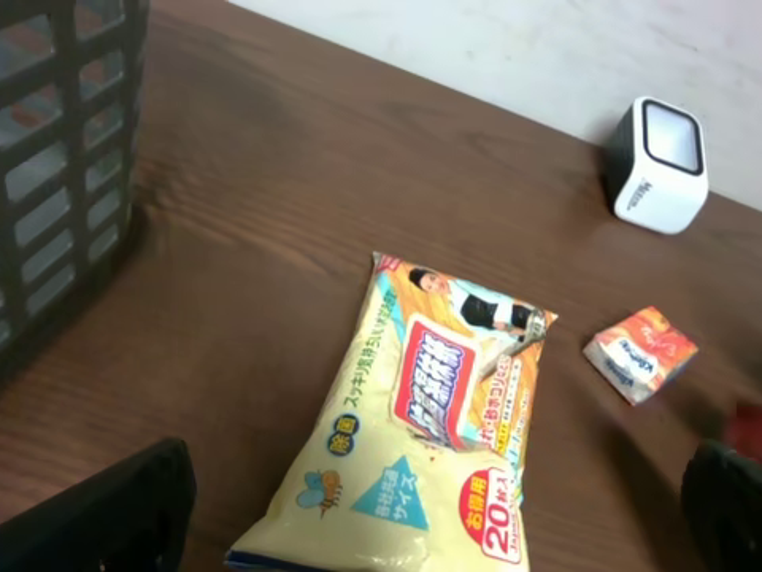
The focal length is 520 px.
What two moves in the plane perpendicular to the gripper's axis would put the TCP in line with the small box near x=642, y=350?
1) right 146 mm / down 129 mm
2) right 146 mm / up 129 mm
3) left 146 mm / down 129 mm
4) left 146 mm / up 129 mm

1

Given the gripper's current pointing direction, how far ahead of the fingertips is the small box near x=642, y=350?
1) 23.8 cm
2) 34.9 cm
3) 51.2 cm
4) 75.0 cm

1

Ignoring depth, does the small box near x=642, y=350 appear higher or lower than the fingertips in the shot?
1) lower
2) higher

2

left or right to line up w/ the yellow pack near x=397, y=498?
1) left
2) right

1

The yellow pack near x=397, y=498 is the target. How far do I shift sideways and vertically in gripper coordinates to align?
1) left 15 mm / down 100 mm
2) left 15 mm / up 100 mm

1

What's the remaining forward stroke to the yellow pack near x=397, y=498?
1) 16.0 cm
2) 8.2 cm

2

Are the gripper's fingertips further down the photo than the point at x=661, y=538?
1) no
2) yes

1

